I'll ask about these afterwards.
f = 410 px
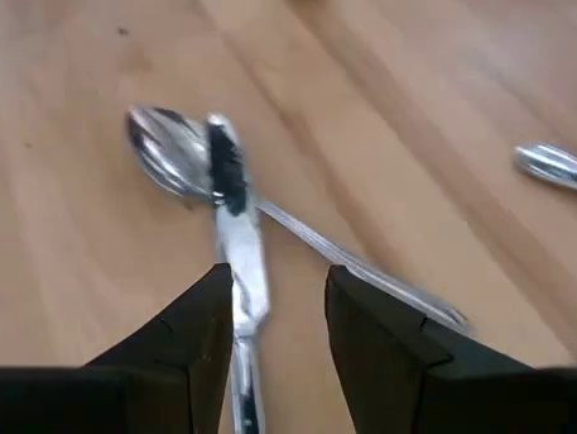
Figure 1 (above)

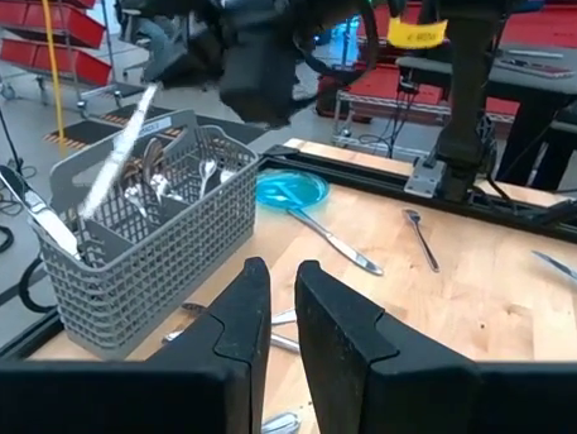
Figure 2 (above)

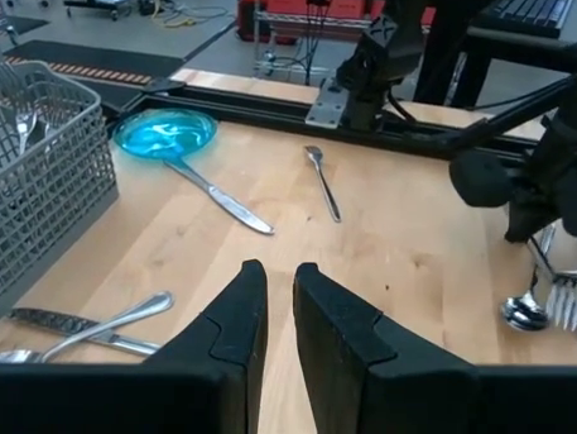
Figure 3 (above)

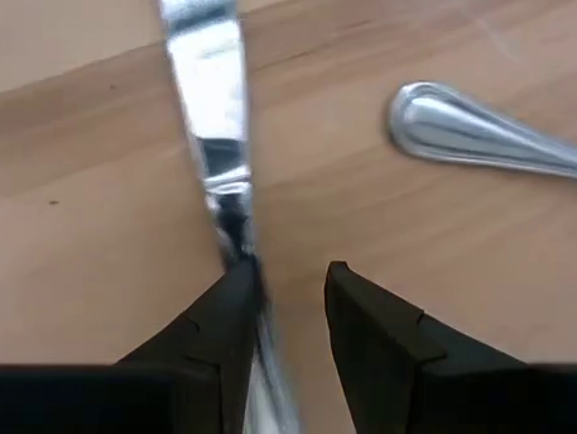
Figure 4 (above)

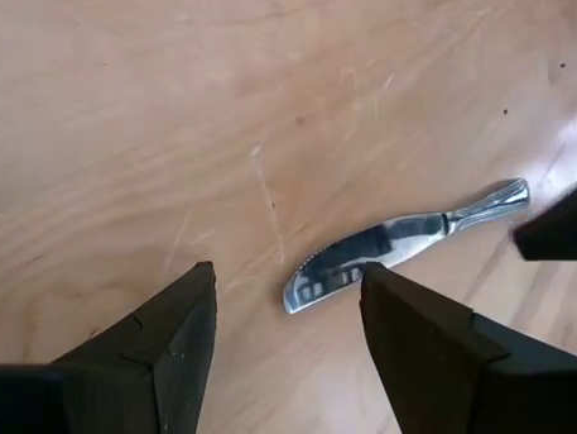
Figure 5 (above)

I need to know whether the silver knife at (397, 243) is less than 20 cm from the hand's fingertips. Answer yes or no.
yes
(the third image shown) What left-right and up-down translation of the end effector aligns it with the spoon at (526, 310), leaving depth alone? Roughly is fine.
right 25 cm, down 16 cm
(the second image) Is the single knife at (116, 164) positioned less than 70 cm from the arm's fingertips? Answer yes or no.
yes
